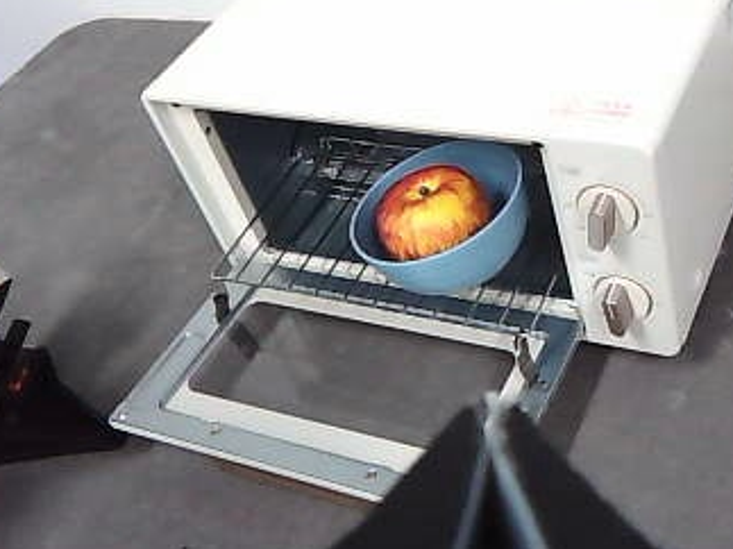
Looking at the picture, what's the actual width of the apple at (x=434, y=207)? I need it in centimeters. 7.1 centimeters
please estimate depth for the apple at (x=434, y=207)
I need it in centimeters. 63.7 centimeters
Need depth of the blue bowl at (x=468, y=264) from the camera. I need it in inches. 24.7 inches
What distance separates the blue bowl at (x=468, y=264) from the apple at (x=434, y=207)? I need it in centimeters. 4.2 centimeters
